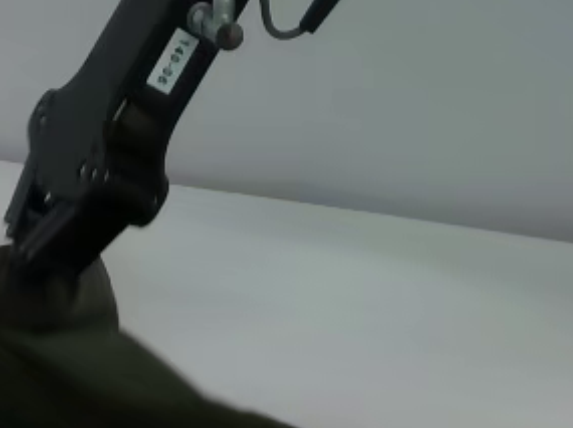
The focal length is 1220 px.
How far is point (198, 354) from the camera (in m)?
0.596
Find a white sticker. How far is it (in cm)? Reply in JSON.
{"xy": [165, 75], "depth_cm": 45.1}
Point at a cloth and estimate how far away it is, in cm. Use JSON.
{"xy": [23, 418], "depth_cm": 46.9}
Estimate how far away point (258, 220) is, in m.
0.774
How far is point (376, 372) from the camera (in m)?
0.594
